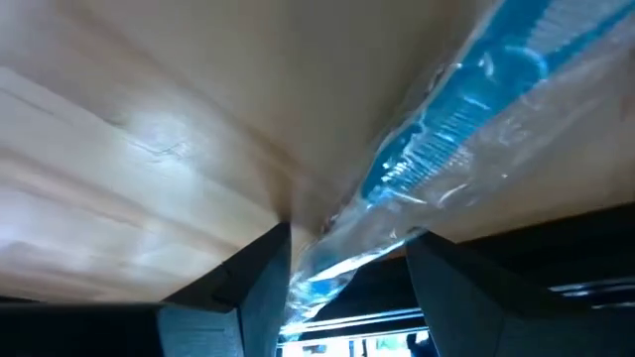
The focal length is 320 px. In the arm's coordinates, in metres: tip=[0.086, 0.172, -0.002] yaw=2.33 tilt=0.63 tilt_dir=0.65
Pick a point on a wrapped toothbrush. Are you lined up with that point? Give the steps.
Wrapped toothbrush: pixel (447, 129)
Where the gripper would land, going straight down: (350, 237)
Error right in the image ~ 0.015 m
Error up in the image ~ 0.056 m
Image right, in the arm's axes = (cos(yaw), sin(yaw)) = (cos(2.33), sin(2.33)) = (-0.688, 0.725)
Image up, in the arm's axes = (-sin(yaw), cos(yaw)) = (-0.725, -0.688)
Move = error right * image right + error up * image up = 0.015 * (-0.688, 0.725) + 0.056 * (-0.725, -0.688) = (-0.051, -0.028) m
New position = tip + move = (0.086, 0.172) + (-0.051, -0.028) = (0.035, 0.144) m
Distance to move = sqrt((-0.051)**2 + (-0.028)**2) = 0.058 m
Lined up (within 0.02 m)? 0.058 >= 0.02, so no
